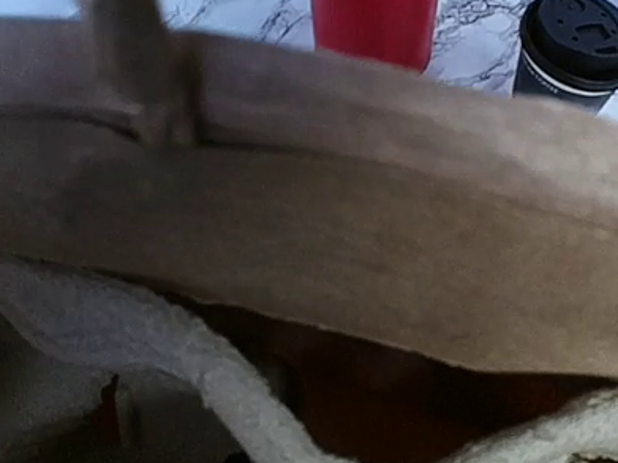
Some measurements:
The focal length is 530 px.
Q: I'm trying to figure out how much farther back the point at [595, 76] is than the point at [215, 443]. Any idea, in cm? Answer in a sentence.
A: How much farther the point at [595, 76] is than the point at [215, 443] from the camera: 18.5 centimeters.
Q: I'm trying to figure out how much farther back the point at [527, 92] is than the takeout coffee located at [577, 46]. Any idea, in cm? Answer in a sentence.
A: How much farther the point at [527, 92] is than the takeout coffee located at [577, 46] from the camera: 5.8 centimeters.
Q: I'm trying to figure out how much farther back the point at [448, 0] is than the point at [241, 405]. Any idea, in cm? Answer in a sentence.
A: How much farther the point at [448, 0] is than the point at [241, 405] from the camera: 41.7 centimeters.
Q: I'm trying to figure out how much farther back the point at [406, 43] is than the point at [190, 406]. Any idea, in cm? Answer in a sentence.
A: How much farther the point at [406, 43] is than the point at [190, 406] from the camera: 28.0 centimeters.
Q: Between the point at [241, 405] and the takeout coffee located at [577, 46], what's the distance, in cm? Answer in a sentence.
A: From the point at [241, 405] to the takeout coffee located at [577, 46] it is 32.5 centimeters.
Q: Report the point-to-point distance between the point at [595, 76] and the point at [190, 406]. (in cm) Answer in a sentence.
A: From the point at [595, 76] to the point at [190, 406] it is 31.1 centimeters.
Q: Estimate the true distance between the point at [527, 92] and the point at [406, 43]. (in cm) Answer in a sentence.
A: Measured point to point, the point at [527, 92] and the point at [406, 43] are 10.2 centimeters apart.
